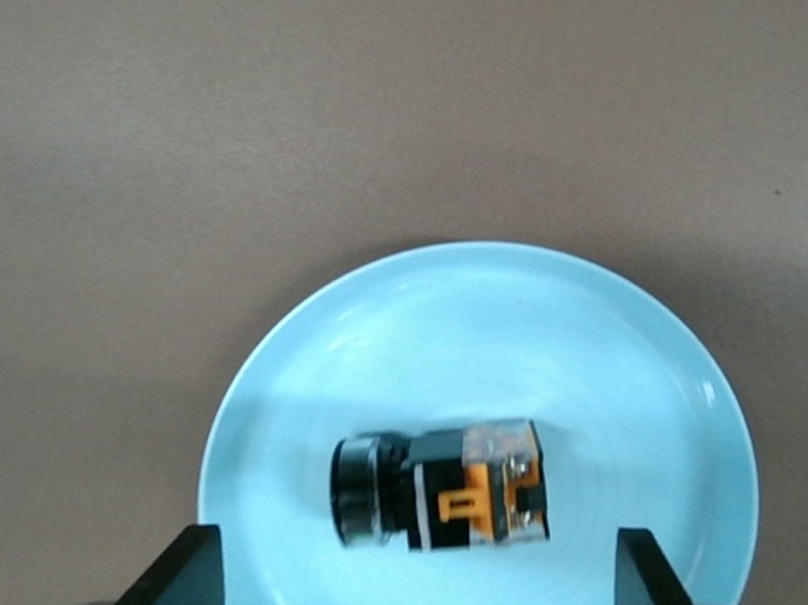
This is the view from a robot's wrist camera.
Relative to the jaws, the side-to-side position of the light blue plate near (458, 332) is 9 millimetres to the right.
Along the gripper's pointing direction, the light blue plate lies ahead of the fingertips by 66 millimetres.
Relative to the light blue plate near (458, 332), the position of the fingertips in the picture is lower.
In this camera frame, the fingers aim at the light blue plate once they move up.
